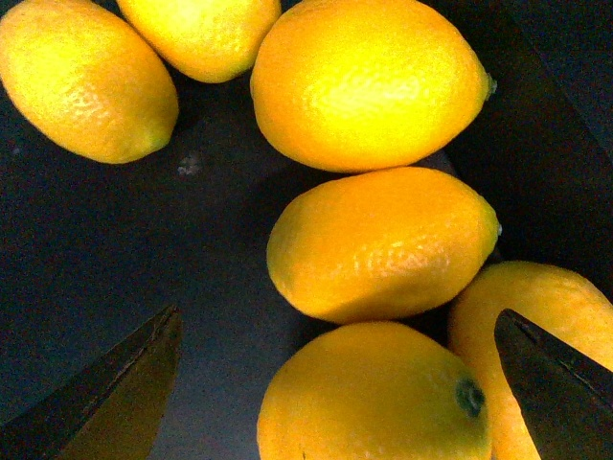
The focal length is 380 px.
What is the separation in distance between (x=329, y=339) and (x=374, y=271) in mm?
25

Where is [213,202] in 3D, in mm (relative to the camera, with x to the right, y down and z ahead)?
(-46, -16, 186)

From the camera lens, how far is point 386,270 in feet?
0.394

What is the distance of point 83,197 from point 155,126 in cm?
6.7

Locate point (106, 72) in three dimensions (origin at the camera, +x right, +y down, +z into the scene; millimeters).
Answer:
(-78, -63, 148)

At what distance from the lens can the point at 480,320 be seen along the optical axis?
0.127m

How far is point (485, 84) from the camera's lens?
13.2 cm

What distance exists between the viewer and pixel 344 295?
123 millimetres

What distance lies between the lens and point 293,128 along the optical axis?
132mm

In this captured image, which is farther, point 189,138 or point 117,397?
point 189,138

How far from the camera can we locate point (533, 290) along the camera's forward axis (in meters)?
0.123

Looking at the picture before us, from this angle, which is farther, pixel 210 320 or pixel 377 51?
pixel 210 320

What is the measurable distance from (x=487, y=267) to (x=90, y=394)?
130 mm

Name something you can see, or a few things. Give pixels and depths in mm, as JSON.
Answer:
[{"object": "lemon", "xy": [368, 399], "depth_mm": 97}]

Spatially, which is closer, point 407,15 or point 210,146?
point 407,15

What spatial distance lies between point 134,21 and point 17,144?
11.1 cm

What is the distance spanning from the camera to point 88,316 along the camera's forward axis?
185 mm

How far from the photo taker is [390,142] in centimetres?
12.8
